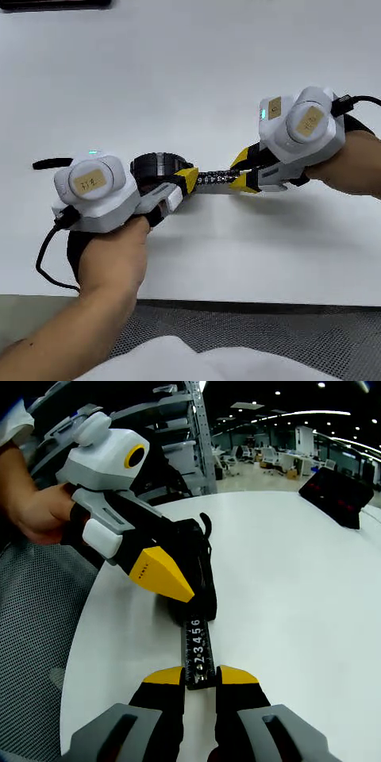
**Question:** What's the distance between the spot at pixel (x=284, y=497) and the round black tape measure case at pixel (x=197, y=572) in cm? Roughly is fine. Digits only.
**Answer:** 42

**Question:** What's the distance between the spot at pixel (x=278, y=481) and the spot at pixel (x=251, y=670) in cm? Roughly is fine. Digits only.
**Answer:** 362

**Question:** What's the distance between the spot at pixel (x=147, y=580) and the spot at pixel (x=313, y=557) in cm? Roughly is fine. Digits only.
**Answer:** 24

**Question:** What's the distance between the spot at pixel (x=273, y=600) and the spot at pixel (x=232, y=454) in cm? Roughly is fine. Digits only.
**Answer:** 513

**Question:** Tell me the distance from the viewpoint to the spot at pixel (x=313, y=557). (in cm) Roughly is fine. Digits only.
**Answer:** 21

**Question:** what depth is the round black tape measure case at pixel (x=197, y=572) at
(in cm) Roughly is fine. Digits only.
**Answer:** 15

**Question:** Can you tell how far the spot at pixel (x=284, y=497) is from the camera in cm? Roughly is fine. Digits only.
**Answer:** 39

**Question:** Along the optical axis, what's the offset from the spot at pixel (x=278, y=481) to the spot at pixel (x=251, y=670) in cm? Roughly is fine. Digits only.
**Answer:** -255

